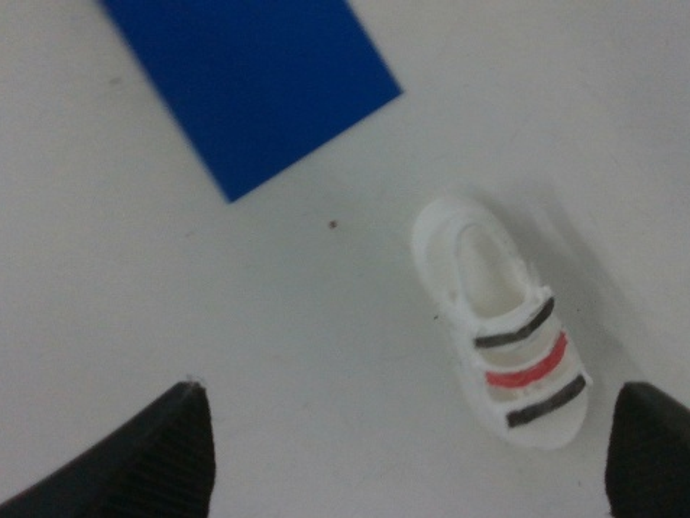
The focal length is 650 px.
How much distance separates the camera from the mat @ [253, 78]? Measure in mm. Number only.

320

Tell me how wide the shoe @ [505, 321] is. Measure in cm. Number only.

5.4

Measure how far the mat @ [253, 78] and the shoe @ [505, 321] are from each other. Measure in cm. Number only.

16.8

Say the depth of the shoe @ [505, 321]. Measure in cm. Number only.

28.3

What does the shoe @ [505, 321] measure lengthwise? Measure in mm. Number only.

129

